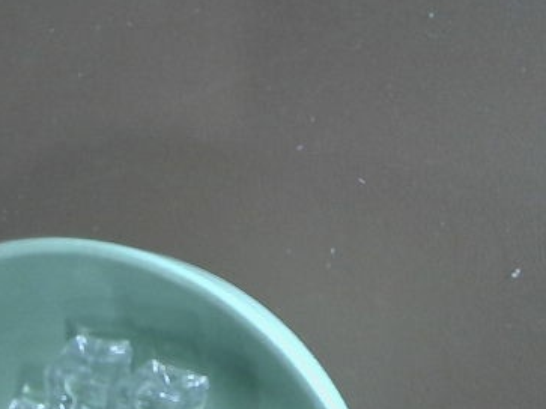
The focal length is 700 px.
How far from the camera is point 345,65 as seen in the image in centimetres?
19.2

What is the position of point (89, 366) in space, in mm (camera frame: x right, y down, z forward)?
(-47, 42, 186)

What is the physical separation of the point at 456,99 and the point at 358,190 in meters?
0.037

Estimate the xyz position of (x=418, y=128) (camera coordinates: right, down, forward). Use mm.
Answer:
(40, -21, 189)

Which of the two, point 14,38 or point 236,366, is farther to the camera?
point 14,38

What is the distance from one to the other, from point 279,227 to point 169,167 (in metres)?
0.036

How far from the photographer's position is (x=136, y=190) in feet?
0.666

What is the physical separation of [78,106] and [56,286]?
5.5cm

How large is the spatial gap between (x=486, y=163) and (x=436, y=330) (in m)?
0.047

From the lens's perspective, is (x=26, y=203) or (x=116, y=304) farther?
(x=26, y=203)

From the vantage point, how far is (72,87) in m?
0.206

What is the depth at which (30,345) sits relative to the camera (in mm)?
185

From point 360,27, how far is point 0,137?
0.111 metres

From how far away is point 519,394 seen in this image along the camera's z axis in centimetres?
18.7

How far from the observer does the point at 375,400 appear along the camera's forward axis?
19.3cm

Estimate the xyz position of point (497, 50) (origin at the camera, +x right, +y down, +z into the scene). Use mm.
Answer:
(61, -42, 185)

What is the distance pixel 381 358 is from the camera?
0.193 metres

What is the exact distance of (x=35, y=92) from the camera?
8.18 inches

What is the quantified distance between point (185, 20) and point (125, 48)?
20 mm

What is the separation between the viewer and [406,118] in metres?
0.190

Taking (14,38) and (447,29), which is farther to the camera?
(14,38)
